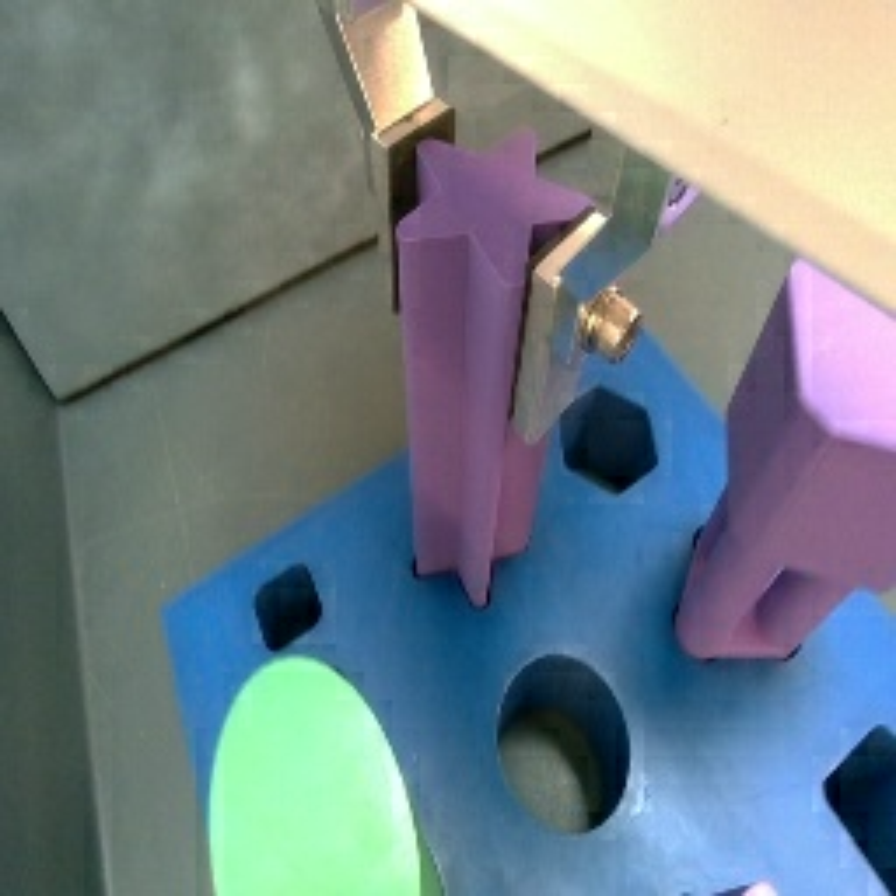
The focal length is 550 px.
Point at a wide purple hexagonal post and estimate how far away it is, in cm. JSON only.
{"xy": [789, 474], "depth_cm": 12.0}
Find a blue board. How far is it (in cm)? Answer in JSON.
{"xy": [351, 603], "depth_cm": 20.8}
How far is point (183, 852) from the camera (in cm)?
21.8
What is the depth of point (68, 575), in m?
0.275
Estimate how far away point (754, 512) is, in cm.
13.5
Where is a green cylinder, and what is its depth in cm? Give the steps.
Position in the image: (316, 789)
Edge pixels: (211, 777), (400, 777)
Size in the image = 400 - 211 = 189 px
Real size: about 3.0 cm
Depth = focal length * real size / size in the image = 550 * 3.0 / 189 = 8.7 cm
